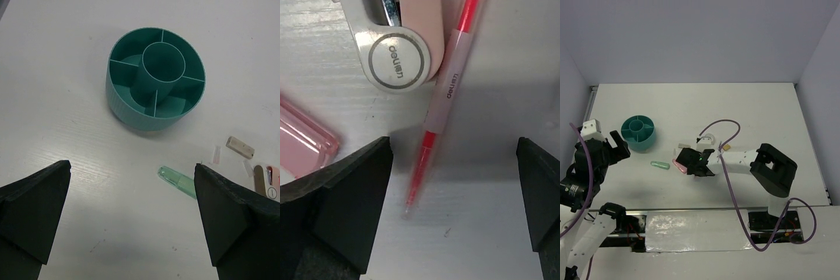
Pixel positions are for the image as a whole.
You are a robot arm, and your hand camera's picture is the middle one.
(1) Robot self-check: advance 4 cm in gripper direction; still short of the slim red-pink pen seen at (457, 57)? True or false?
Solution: False.
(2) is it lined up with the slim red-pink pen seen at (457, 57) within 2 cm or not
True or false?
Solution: False.
